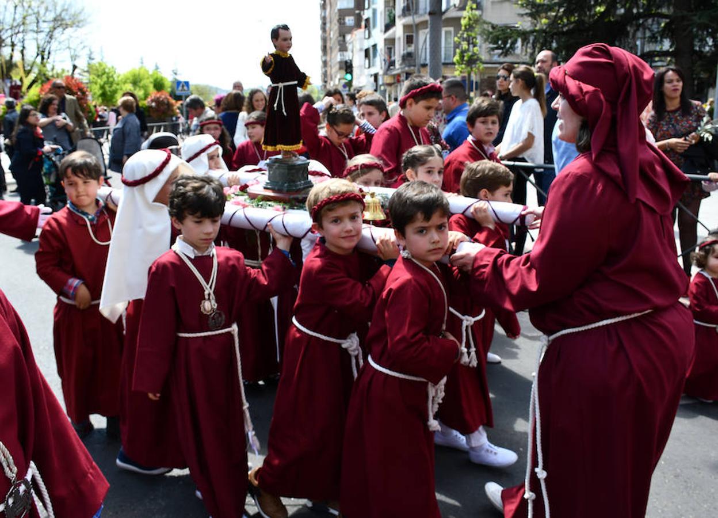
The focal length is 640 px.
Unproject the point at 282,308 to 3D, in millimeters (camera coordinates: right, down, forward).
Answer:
(-510, 333, 4305)

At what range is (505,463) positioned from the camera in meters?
3.68

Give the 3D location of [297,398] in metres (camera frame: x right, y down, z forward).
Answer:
(-0.30, 0.67, 3.10)

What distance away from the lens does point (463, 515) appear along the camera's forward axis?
3305 millimetres

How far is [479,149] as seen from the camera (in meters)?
4.89

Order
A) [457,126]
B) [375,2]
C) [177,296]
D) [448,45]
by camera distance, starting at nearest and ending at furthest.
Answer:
[177,296] → [457,126] → [448,45] → [375,2]

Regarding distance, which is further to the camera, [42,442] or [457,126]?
[457,126]

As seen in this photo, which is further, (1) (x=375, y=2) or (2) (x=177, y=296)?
(1) (x=375, y=2)

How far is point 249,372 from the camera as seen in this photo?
4.55 metres

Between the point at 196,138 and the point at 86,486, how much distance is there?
3.51m

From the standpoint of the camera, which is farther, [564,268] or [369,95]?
[369,95]

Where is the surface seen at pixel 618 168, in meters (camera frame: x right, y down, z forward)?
(0.88, -0.31, 2.19)

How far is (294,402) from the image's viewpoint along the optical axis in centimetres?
310

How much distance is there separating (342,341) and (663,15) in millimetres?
18819

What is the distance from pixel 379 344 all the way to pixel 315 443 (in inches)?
26.0

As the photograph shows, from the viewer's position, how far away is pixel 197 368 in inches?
121

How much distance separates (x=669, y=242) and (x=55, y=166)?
10173 millimetres

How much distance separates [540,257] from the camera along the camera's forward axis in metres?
2.28

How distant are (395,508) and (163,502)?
1.41 metres

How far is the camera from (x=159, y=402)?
3355 millimetres

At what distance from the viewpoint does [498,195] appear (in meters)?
3.59

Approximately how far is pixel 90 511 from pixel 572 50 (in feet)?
64.3

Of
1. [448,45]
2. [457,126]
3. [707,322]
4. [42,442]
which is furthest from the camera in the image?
[448,45]
